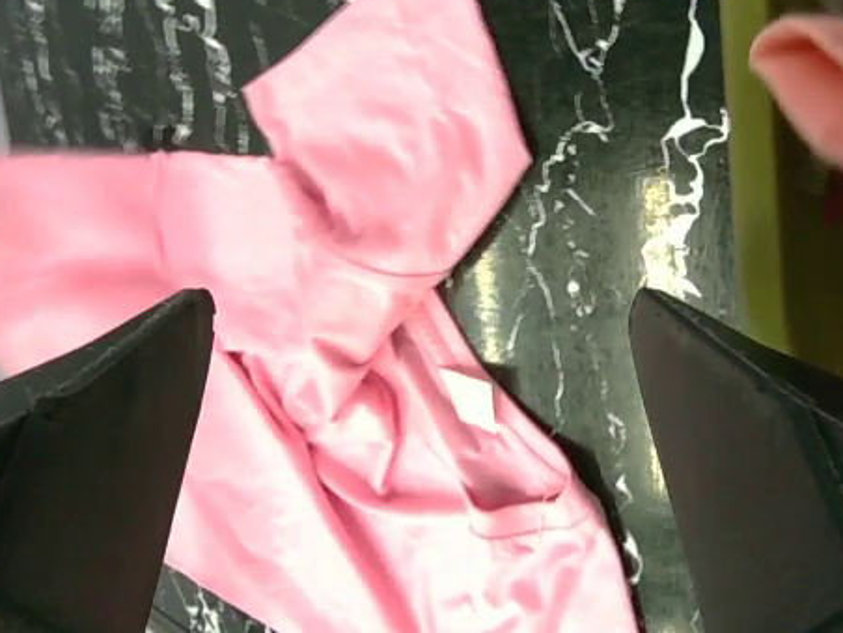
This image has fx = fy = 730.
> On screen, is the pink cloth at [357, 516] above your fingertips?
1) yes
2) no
2) no
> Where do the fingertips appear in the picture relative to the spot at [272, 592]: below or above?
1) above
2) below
1) above
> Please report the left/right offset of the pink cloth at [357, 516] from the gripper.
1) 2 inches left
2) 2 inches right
1) 2 inches left
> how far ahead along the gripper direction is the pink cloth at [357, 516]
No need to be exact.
3 inches
